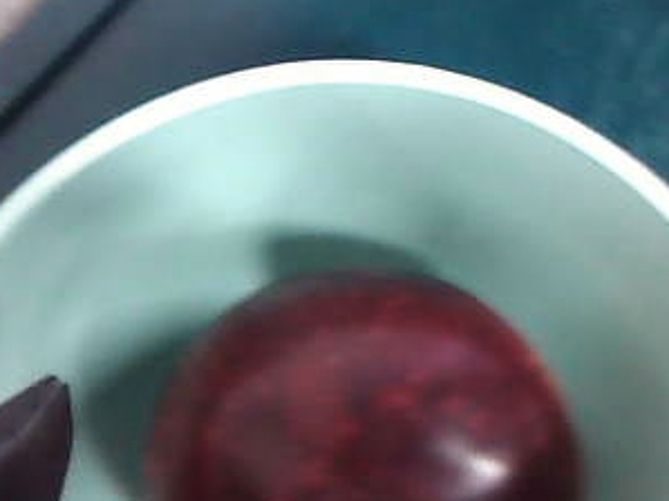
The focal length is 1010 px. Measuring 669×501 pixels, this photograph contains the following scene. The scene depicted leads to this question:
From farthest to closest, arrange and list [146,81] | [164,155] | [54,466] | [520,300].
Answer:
1. [146,81]
2. [520,300]
3. [164,155]
4. [54,466]

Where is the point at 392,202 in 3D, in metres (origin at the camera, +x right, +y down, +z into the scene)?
(0.010, -0.008, 0.169)

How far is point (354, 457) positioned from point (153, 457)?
0.037 metres

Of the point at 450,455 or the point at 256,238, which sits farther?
the point at 256,238

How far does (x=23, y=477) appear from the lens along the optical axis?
0.112 meters

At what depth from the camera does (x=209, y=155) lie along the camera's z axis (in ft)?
0.489

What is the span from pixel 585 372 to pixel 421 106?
56 mm

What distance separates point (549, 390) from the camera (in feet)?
0.499

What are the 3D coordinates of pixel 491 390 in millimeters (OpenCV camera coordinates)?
(22, 19, 143)

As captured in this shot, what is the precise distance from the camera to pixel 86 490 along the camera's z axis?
177 mm

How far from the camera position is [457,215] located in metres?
0.166

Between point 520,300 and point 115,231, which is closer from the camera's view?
point 115,231

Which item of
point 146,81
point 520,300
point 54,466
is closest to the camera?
point 54,466

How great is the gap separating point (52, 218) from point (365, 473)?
0.175ft

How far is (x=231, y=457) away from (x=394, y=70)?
0.189ft

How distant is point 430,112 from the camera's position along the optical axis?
0.145 metres

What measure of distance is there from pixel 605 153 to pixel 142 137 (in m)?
0.064

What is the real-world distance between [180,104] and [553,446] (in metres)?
0.071

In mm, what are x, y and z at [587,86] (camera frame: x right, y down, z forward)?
(51, -33, 200)

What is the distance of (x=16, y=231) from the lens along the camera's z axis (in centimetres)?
13.4

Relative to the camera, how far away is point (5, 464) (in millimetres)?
108

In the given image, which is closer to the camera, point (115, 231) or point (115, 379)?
point (115, 231)

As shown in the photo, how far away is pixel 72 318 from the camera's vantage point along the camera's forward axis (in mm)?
157
